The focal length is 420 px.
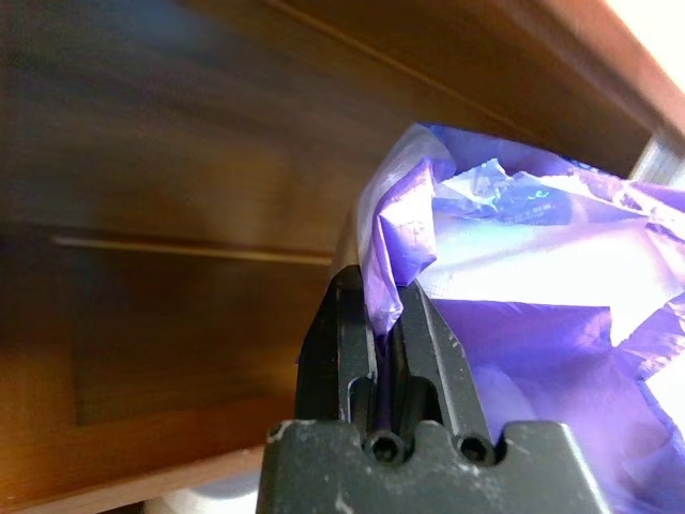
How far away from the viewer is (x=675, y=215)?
12.8cm

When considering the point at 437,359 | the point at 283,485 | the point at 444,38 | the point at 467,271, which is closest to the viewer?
the point at 283,485

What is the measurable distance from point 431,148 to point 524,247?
4.0cm

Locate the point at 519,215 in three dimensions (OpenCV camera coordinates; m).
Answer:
(0.051, -0.012, 0.119)

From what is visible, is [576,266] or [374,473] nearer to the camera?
[374,473]

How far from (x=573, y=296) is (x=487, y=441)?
0.263ft

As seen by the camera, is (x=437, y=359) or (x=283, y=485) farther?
(x=437, y=359)

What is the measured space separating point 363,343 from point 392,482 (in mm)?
26

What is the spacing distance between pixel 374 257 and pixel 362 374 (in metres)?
0.02

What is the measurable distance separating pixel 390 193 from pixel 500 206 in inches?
1.54

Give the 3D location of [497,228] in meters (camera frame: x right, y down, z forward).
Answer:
(0.045, -0.008, 0.119)

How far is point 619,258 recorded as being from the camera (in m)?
0.13

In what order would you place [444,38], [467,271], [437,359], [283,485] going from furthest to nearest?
1. [444,38]
2. [467,271]
3. [437,359]
4. [283,485]

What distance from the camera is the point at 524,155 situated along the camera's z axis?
0.421 ft

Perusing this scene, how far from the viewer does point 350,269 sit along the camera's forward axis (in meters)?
0.09

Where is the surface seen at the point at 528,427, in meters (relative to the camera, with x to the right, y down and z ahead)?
(0.029, 0.026, 0.063)

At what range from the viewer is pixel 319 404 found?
0.07 metres

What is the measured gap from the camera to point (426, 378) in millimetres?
71

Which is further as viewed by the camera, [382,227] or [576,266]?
[576,266]

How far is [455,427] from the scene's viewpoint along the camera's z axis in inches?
2.62

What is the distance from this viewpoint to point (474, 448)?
6.2cm

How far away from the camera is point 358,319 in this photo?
0.266 ft
